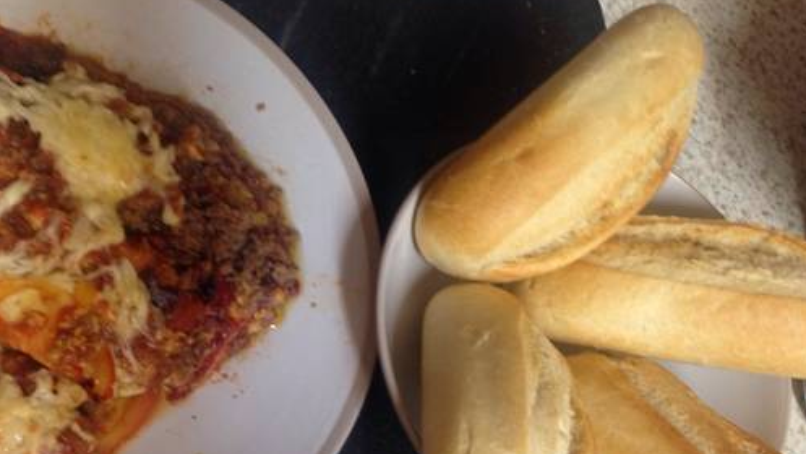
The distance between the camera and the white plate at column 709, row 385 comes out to 56.4 cm.
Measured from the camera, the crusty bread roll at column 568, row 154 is 49.7 cm away.
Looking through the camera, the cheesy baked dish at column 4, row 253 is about 50.6 cm away.
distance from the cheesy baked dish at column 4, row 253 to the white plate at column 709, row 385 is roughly 30.6 cm
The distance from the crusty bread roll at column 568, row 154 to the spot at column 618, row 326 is 7.7 cm.
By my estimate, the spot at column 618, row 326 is 52.6 cm from the camera.
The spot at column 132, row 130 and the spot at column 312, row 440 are 14.6 cm apart.
